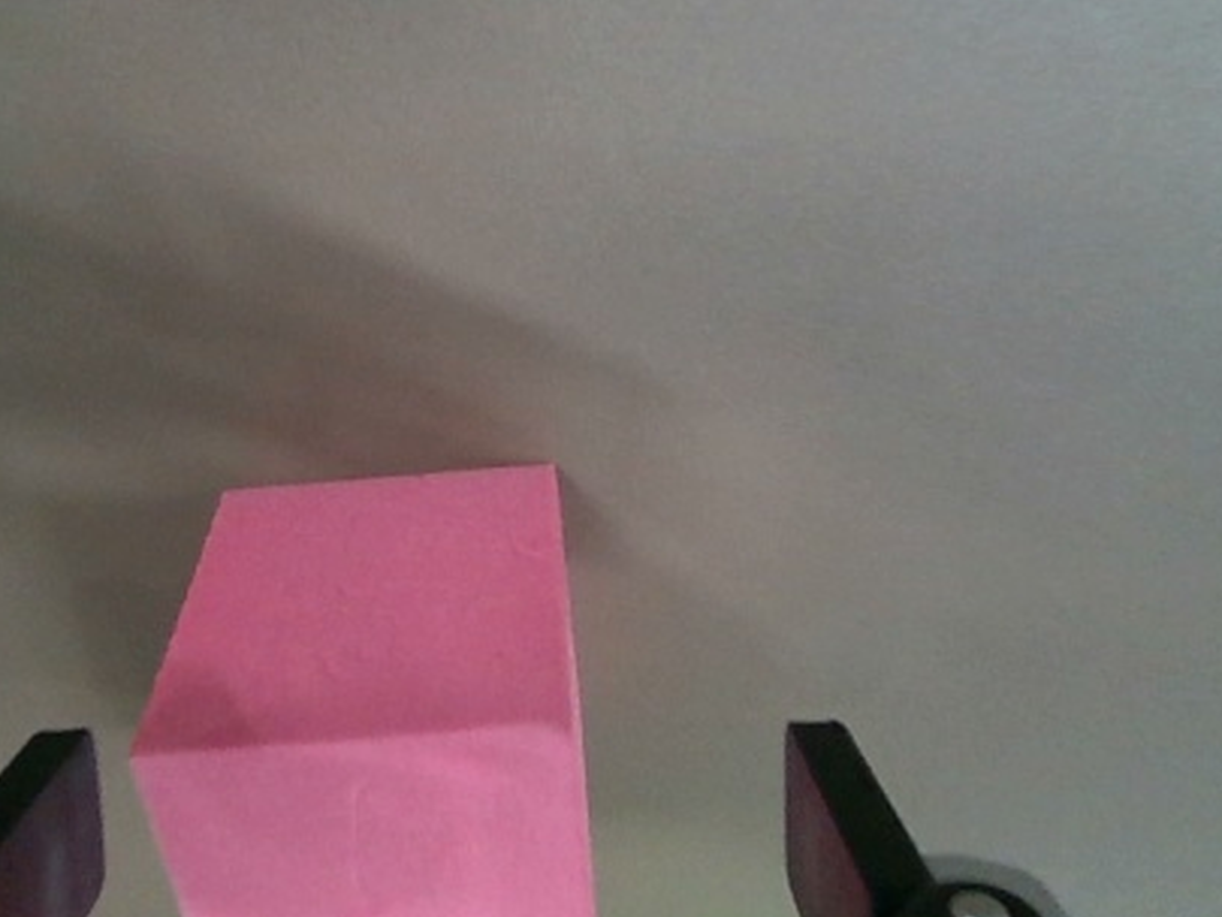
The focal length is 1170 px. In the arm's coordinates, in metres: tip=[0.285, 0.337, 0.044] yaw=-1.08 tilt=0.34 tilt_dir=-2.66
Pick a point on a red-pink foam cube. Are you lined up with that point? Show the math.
Red-pink foam cube: pixel (369, 776)
Going straight down, the gripper lands at: (446, 740)
Error right in the image: about -0.008 m
Error up in the image: about 0.010 m, ignoring height (the point only appears below the landing spot because of the viewpoint)
Image right, in the arm's axes = (cos(yaw), sin(yaw)) = (cos(-1.08), sin(-1.08)) = (0.471, -0.882)
Image up, in the arm's axes = (-sin(yaw), cos(yaw)) = (0.882, 0.471)
Move = error right * image right + error up * image up = -0.008 * (0.471, -0.882) + 0.010 * (0.882, 0.471) = (0.005, 0.012) m
Target = tip + move = (0.285, 0.337) + (0.005, 0.012) = (0.290, 0.349) m
Length of the move = sqrt(0.005^2 + 0.012^2) = 0.013 m
Lined up (within 0.02 m)? 0.013 < 0.02, so yes
